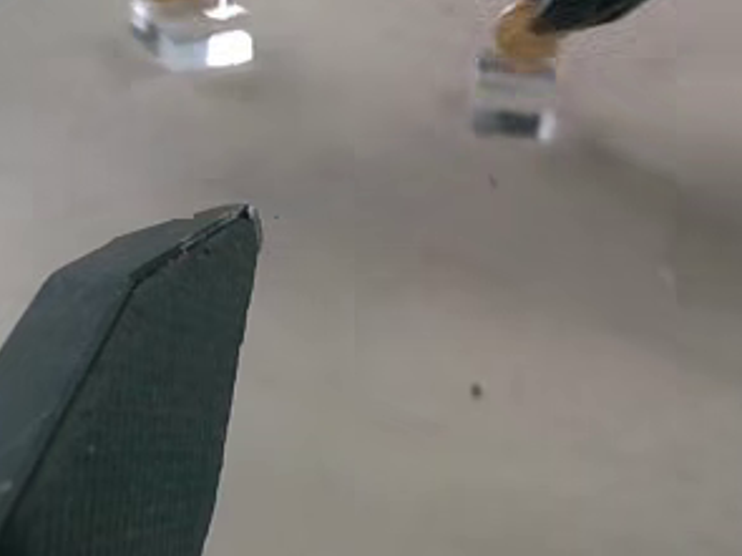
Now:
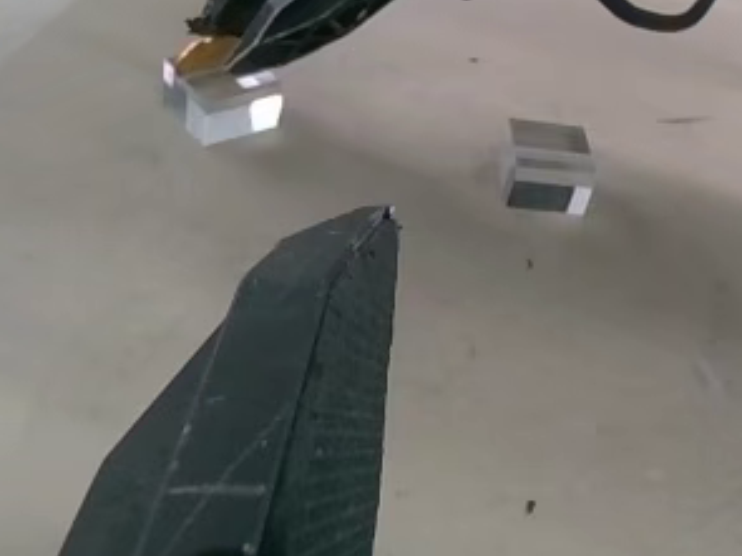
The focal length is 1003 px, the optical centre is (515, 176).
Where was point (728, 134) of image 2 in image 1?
[705, 74]
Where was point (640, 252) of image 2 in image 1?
[608, 174]
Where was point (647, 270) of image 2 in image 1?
[614, 189]
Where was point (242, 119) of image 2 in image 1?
[211, 50]
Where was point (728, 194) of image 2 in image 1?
[702, 125]
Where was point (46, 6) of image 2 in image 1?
out of view
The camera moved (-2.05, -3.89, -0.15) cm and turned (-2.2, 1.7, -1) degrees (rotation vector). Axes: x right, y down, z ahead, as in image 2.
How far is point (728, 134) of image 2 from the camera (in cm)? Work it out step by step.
In image 1: (705, 74)
Lens distortion: small
Without the rotation = (705, 74) rotated by (2.2, -1.7, 1) degrees = (677, 39)
Shift in y = 39 - 134 = -95 px
Pixels from centre = 39 - 176 = -137 px
Depth = (focal length * move down - pixels from centre * move ahead) / shift = (1003 * (-3.89) - (-137) * (-0.15)) / (-95) = (-3901.67 - 20.55) / (-95) = -3922.22 / (-95) = 41.3 cm
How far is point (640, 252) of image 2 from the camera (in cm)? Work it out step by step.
In image 1: (608, 174)
Lens distortion: small
Without the rotation = (608, 174) rotated by (2.2, -1.7, 1) degrees = (578, 137)
Shift in y = 137 - 252 = -115 px
Pixels from centre = 137 - 176 = -39 px
Depth = (focal length * move down - pixels from centre * move ahead) / shift = (1003 * (-3.89) - (-39) * (-0.15)) / (-115) = (-3901.67 - 5.85) / (-115) = -3907.52 / (-115) = 34.0 cm
